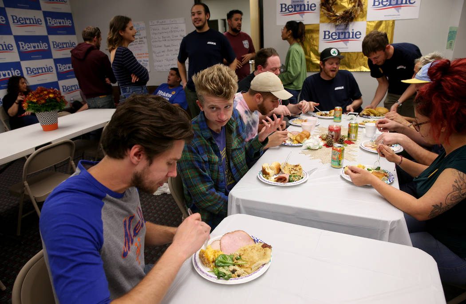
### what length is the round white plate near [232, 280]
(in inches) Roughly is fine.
9 in.

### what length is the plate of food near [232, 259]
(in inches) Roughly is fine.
10 in.

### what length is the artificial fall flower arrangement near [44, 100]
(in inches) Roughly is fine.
13 in.

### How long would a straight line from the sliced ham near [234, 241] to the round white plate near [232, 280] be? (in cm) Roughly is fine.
16 cm.

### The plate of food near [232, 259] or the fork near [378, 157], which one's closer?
The plate of food.

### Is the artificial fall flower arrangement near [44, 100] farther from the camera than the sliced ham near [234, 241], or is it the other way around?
The artificial fall flower arrangement.

